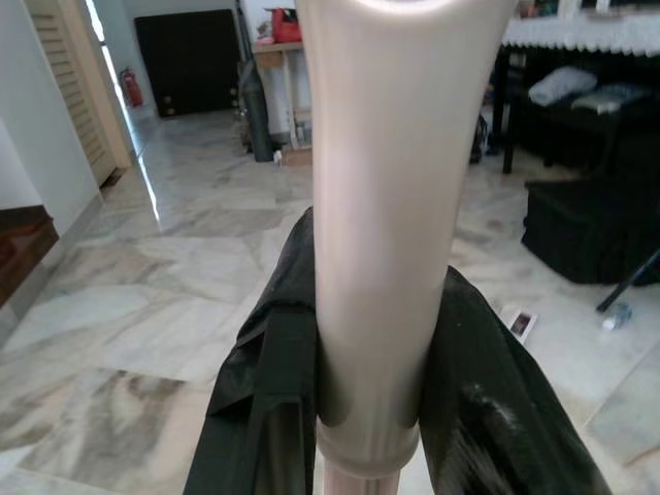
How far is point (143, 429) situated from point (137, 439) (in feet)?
0.09

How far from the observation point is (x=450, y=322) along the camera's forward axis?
71mm

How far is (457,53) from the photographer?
0.205 feet

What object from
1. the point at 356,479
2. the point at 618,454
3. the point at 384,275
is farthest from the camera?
the point at 618,454

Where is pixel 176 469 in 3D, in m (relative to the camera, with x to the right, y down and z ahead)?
(-0.347, 0.489, 0.921)

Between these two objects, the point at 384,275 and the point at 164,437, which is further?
the point at 164,437

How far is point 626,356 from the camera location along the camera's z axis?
109.4cm

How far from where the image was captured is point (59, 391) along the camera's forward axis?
114.8 centimetres

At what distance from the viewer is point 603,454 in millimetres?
878

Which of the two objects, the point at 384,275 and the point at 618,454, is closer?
the point at 384,275

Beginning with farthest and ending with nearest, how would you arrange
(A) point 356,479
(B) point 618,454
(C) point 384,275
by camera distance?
(B) point 618,454 > (A) point 356,479 > (C) point 384,275

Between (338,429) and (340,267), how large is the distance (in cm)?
3.5

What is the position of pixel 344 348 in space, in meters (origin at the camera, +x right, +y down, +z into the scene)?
(0.002, 0.016, 0.067)

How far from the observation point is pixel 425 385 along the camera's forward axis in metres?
0.07

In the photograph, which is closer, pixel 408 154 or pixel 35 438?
pixel 408 154

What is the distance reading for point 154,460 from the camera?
3.100ft

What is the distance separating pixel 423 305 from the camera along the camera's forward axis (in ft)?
0.21

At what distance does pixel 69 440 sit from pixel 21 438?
0.13m

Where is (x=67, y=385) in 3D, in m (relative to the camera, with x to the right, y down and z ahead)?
(-0.743, 0.383, 1.165)

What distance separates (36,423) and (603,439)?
134.0 cm

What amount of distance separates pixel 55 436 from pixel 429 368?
125.6 centimetres

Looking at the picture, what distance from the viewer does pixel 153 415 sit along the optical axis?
1.05 m

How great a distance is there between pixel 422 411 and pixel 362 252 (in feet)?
0.12
